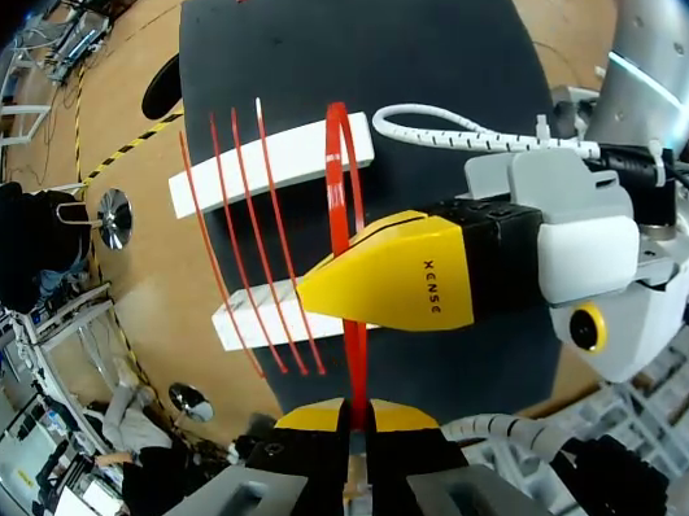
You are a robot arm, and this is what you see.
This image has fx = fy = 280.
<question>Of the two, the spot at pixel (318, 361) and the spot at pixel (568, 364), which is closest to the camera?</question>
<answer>The spot at pixel (318, 361).</answer>
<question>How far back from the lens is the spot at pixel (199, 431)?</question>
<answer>161.3 centimeters.</answer>
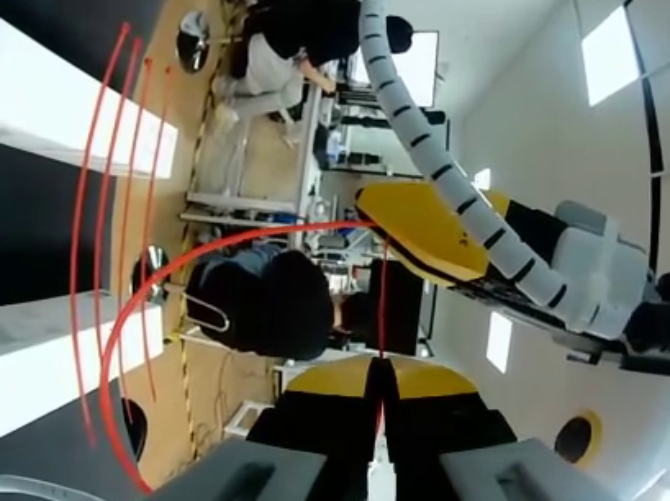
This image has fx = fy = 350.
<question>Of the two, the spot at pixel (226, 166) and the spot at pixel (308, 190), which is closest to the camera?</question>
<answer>The spot at pixel (308, 190).</answer>
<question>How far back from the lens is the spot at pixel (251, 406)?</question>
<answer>315.8 centimeters.</answer>
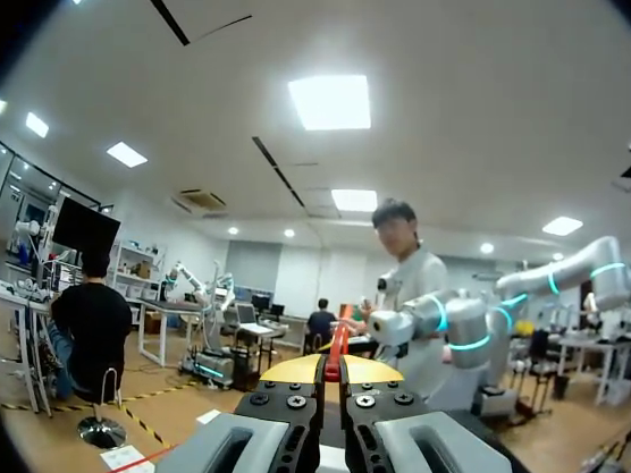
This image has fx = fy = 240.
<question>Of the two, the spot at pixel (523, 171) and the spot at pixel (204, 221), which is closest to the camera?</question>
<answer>The spot at pixel (523, 171).</answer>
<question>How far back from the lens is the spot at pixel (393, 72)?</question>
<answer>134.0 centimeters.</answer>
